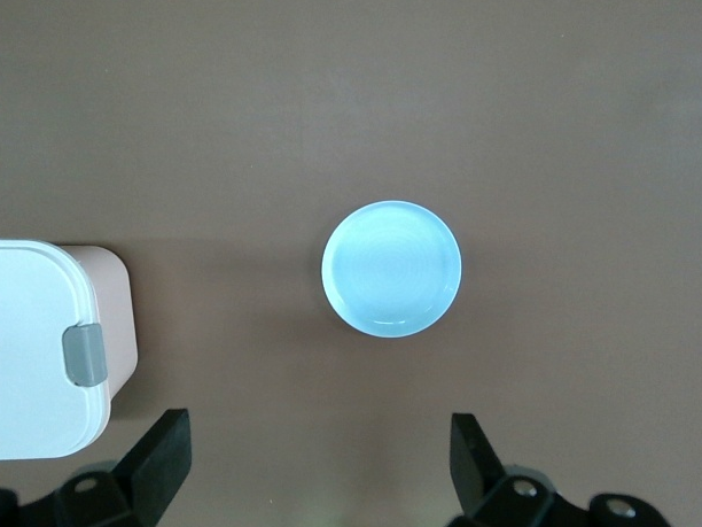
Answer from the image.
Prompt: Is the surface at column 328, row 47 less than 0.24 m from the camera?
A. Yes
B. No
Response: B

Prompt: Is the surface at column 44, row 299 less than 0.28 m from the camera?
A. Yes
B. No
Response: B

Prompt: Is the surface at column 568, row 131 less than 0.28 m from the camera?
A. No
B. Yes
Response: A

